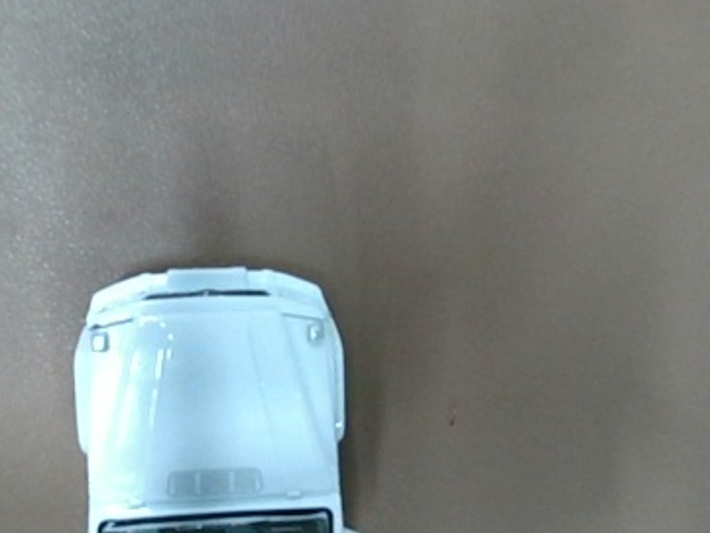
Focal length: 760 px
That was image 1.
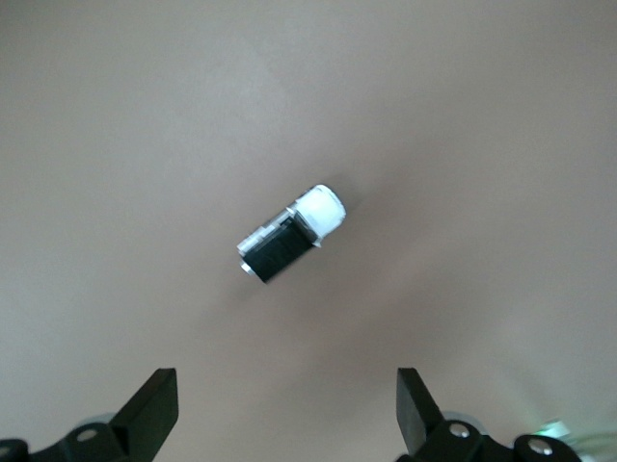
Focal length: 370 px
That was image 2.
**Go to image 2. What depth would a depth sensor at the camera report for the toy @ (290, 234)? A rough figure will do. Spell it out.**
forty centimetres

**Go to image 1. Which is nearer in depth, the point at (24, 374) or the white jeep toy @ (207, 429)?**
the white jeep toy @ (207, 429)

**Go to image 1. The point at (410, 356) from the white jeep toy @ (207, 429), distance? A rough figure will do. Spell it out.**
five centimetres

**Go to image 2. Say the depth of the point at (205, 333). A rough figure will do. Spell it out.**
forty-seven centimetres

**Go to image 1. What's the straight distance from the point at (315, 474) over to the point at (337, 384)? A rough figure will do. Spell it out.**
two centimetres

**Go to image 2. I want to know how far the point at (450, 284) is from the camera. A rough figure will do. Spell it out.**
forty-eight centimetres

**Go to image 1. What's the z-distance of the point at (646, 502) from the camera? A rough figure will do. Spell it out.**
eighteen centimetres

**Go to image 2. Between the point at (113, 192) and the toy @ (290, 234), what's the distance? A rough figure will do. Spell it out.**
twenty-one centimetres

